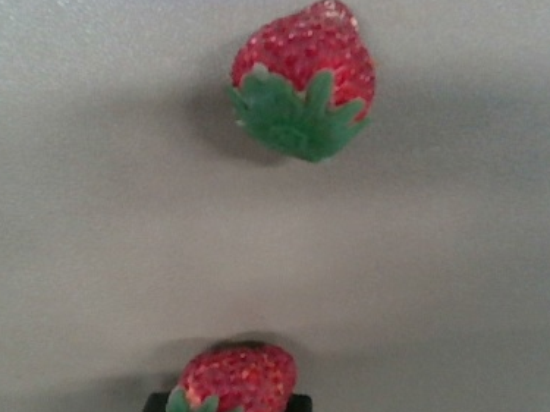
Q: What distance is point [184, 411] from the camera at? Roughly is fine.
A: about 0.14 m
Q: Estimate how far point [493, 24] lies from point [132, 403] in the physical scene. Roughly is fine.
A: about 0.14 m
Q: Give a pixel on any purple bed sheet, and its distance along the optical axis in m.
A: not found
